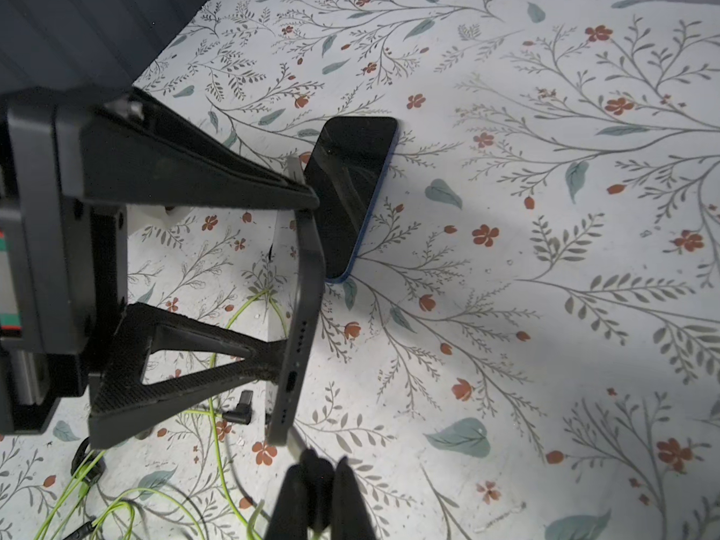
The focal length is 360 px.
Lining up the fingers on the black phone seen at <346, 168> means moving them 1.5 cm right and 3.3 cm up.
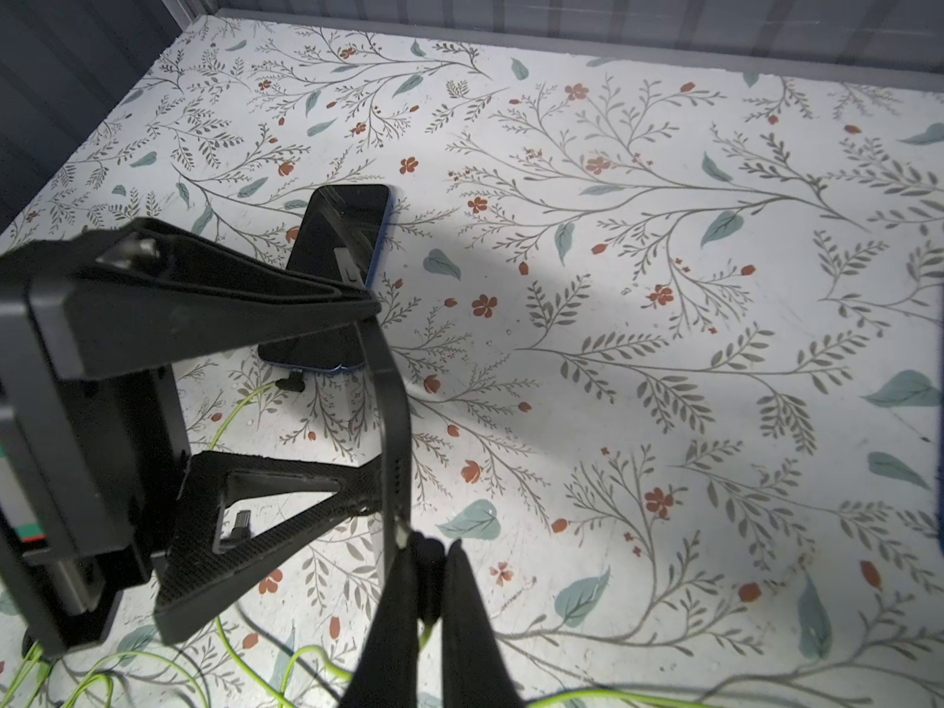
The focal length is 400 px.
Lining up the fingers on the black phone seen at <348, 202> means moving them 7.0 cm left and 4.4 cm up.
